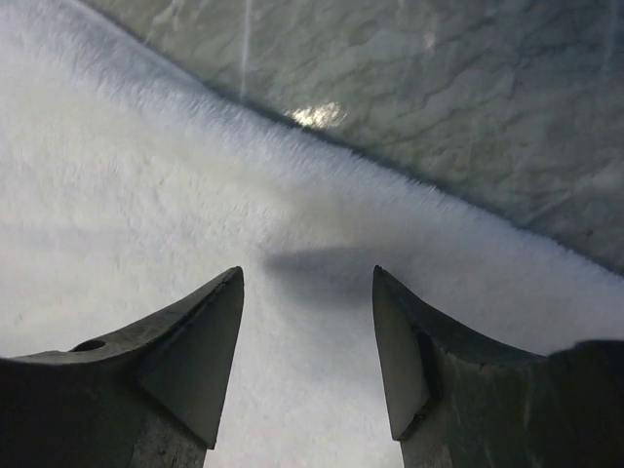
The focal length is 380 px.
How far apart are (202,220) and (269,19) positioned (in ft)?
0.290

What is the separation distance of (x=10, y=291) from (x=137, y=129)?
0.139m

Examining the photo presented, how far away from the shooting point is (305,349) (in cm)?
17.7

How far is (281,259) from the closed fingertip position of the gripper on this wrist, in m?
0.024

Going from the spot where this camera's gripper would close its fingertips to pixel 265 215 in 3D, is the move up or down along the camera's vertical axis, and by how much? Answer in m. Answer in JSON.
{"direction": "up", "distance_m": 0.026}

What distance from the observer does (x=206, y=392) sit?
0.103m

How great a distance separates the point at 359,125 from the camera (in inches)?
5.71

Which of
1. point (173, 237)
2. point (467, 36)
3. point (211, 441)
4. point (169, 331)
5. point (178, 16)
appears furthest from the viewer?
point (173, 237)

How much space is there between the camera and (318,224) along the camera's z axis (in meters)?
0.160

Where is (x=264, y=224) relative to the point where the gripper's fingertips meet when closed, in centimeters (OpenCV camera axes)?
(-1.9, -2.2, 1.7)

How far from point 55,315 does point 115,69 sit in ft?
0.472

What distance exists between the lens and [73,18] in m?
0.167

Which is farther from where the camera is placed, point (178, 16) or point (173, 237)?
point (173, 237)

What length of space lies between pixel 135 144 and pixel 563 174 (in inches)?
6.91

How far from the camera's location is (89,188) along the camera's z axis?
0.188 meters

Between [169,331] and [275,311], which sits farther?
[275,311]

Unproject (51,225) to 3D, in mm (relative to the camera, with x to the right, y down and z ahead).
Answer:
(-143, -4, 201)

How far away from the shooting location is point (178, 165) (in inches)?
6.73

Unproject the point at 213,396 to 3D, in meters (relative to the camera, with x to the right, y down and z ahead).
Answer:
(-0.031, 0.047, 0.109)

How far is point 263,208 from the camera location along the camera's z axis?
0.165 m

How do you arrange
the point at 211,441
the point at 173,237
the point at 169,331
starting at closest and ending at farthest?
the point at 169,331, the point at 211,441, the point at 173,237

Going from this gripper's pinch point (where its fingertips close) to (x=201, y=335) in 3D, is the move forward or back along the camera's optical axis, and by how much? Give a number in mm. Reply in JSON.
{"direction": "back", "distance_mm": 51}

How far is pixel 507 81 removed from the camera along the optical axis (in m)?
0.128

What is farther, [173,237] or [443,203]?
[173,237]

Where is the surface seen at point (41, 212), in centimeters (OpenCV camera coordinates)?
(-14.8, -1.1, 20.1)

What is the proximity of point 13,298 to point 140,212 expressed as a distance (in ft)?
0.378

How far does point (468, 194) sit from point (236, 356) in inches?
5.18
